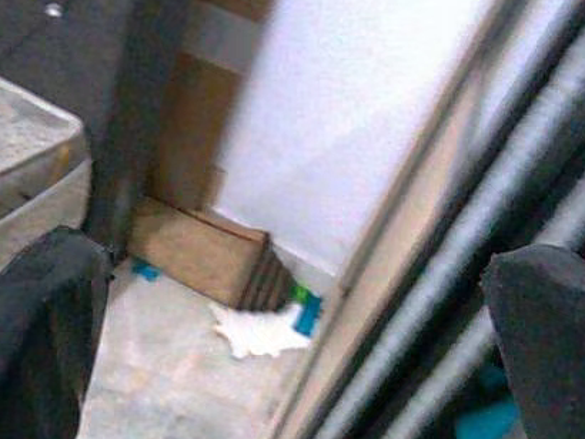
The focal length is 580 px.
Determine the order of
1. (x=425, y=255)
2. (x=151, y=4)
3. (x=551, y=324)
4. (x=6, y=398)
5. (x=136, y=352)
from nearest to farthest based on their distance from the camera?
(x=6, y=398) → (x=551, y=324) → (x=425, y=255) → (x=151, y=4) → (x=136, y=352)

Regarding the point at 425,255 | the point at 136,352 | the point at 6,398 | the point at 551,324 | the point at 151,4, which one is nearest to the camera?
the point at 6,398

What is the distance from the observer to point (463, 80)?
1.09 meters

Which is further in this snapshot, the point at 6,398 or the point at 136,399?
the point at 136,399

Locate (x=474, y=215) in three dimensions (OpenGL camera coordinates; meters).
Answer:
(0.087, 0.001, -0.285)

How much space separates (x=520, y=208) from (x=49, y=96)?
2.880 ft

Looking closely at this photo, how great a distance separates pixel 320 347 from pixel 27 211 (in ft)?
2.05

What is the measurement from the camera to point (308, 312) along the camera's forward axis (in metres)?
1.37

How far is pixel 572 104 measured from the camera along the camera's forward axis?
24.6 centimetres

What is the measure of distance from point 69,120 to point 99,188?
0.439 feet

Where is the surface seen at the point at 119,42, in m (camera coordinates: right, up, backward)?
(-0.266, 0.271, -0.877)

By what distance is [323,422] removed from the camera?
0.41m

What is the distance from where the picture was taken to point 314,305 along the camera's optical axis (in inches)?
54.82

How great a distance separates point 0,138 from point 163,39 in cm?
31.4

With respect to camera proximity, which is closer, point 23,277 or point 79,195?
point 23,277

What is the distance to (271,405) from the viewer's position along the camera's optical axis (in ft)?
3.67

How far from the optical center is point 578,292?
80 mm

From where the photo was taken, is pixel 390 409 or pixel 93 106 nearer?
pixel 390 409

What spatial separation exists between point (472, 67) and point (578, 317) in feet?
3.50

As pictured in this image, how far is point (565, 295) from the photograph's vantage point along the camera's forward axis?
0.08m

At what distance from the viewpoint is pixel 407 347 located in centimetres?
33.1

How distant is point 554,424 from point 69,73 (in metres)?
0.97

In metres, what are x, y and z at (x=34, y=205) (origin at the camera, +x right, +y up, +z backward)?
(-0.389, 0.020, -0.848)
